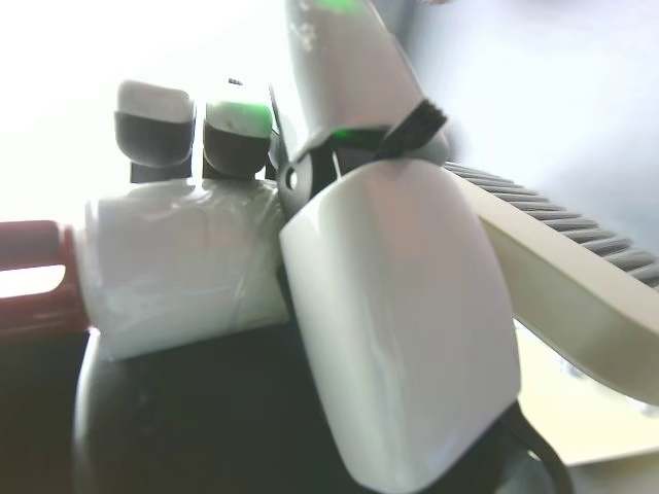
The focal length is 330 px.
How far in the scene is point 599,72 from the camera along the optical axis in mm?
168

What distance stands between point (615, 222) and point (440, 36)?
0.680 ft

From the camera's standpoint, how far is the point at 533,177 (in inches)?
8.49

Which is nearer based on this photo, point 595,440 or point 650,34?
point 650,34

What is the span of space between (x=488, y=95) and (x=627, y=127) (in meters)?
0.101

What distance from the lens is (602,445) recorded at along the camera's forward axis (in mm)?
204

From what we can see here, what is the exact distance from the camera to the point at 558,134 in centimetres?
19.5

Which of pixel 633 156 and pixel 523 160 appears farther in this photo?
pixel 523 160

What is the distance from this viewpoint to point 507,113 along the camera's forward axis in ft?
0.739

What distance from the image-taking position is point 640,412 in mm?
179

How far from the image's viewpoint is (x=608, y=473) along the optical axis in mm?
207

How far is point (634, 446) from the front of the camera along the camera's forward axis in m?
0.186

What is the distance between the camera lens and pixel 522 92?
211mm

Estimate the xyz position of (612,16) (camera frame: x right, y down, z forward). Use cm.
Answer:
(14.8, -13.1, 15.9)

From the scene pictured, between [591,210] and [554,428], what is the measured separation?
6.30 inches

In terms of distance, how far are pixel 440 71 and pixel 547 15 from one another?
9.8cm

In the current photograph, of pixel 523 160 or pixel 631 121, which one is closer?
pixel 631 121

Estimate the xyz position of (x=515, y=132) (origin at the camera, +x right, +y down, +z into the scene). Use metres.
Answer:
(0.128, -0.093, 0.223)

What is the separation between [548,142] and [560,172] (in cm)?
2.1

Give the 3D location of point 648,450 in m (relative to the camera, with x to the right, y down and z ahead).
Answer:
(0.189, 0.110, 0.181)

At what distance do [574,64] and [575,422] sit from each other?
0.232 metres
